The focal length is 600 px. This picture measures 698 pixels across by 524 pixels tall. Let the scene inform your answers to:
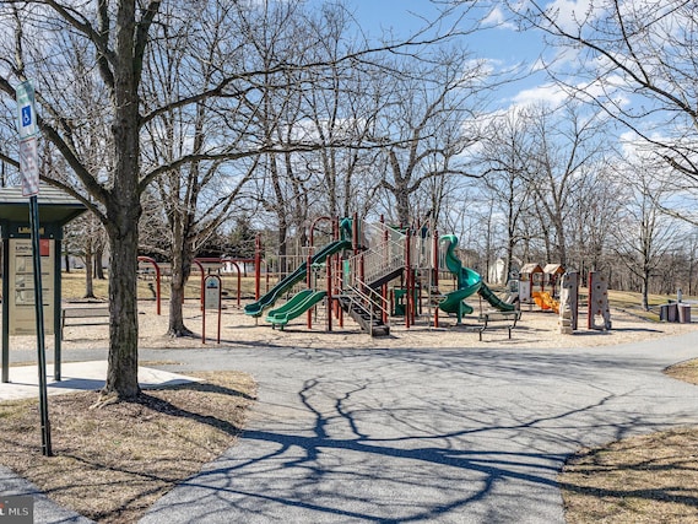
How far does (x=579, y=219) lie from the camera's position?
39.0 meters

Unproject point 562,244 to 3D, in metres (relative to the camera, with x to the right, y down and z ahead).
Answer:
(13.55, -1.09, 38.12)

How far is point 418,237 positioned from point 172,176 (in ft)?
30.8

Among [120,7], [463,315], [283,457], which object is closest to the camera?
[283,457]

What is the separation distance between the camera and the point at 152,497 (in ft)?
14.9

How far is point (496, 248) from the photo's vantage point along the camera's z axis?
4609 centimetres

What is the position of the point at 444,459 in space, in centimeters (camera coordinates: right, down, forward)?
(91, 189, 572)

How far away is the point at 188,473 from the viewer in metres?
5.10

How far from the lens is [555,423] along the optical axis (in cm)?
730

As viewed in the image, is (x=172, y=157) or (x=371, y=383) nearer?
(x=371, y=383)

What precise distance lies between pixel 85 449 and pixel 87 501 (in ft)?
3.89

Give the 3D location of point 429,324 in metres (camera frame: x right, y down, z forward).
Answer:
(2.71, 2.10, 20.07)

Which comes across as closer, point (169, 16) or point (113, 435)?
point (113, 435)

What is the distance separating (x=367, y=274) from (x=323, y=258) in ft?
5.91

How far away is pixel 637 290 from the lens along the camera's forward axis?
64325mm

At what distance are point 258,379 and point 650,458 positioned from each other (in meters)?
5.81

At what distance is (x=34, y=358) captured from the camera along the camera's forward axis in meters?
11.5

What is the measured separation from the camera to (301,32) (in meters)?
13.8

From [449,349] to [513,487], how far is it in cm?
966

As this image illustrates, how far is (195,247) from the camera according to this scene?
1690cm

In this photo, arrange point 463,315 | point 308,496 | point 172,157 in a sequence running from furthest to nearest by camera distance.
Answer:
1. point 463,315
2. point 172,157
3. point 308,496

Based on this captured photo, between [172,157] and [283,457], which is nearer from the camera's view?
[283,457]

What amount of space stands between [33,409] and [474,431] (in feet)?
16.3
